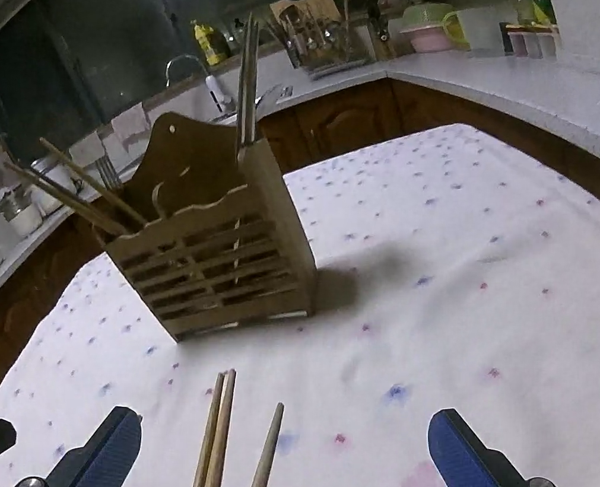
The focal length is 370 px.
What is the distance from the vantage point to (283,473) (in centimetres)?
17.6

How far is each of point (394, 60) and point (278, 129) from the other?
62.4 centimetres

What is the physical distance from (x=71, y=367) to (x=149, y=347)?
0.428 ft

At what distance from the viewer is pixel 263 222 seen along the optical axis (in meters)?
0.251

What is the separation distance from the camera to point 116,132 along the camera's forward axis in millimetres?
1748

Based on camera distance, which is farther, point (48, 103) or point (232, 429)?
point (48, 103)

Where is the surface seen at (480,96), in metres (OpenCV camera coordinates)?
(0.312, -0.269, 0.550)

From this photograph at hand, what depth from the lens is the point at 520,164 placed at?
372 millimetres

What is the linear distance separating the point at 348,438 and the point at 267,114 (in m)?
1.208

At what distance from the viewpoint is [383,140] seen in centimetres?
129.8

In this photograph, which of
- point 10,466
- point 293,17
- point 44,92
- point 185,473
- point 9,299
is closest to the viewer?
point 185,473

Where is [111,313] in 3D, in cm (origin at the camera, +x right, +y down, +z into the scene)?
(-24.7, 8.5, 43.0)

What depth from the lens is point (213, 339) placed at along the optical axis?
0.305m

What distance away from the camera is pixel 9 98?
1717 millimetres

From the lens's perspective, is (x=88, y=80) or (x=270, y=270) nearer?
(x=270, y=270)

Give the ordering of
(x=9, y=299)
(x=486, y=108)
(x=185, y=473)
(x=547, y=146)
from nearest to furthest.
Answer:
(x=185, y=473) → (x=547, y=146) → (x=486, y=108) → (x=9, y=299)

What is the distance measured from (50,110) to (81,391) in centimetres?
226.2

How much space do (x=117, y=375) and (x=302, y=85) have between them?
146.1cm

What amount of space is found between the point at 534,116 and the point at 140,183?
48.3cm

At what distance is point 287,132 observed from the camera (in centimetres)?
128.6

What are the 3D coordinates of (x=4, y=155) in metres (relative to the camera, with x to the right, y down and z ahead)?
(-1.895, -0.687, 1.772)

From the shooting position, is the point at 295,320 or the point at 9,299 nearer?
the point at 295,320

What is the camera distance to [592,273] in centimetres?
20.5
